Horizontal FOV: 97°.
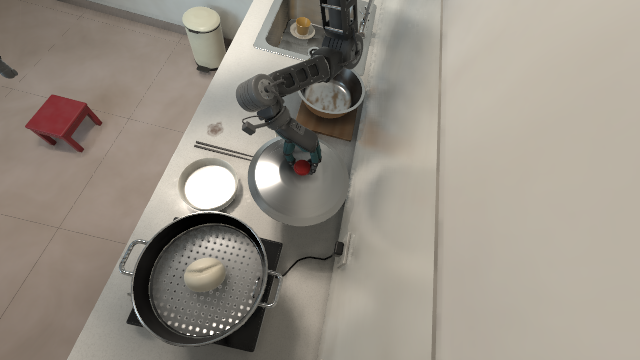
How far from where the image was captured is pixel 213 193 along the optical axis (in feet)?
3.093

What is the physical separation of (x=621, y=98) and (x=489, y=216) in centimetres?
11.0

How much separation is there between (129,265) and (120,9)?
2.422 meters

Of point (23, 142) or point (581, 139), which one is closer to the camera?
point (581, 139)

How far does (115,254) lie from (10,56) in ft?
5.749

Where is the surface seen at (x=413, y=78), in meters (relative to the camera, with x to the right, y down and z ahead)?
(0.176, -0.191, 0.536)

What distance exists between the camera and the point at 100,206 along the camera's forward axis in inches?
67.02

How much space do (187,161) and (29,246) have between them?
1.344 metres

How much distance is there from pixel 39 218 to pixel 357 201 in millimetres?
1912

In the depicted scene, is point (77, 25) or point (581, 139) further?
point (77, 25)

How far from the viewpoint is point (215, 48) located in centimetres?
209.8

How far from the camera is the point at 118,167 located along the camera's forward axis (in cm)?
181.9

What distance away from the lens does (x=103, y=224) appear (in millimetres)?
1662

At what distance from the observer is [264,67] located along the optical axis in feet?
3.983

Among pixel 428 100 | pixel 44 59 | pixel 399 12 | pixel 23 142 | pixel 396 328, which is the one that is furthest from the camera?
pixel 44 59

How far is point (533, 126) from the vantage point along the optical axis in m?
0.206

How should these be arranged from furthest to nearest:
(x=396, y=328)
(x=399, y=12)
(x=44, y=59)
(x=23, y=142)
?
(x=44, y=59) > (x=23, y=142) > (x=399, y=12) > (x=396, y=328)

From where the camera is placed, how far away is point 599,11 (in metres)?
0.176

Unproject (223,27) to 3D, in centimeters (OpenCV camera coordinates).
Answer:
(-76.0, -120.1, 224.2)

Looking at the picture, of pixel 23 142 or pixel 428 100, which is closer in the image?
pixel 428 100

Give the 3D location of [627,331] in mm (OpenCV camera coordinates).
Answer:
(132, 65, 122)

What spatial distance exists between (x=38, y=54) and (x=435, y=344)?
3.038 meters

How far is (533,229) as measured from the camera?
7.22 inches
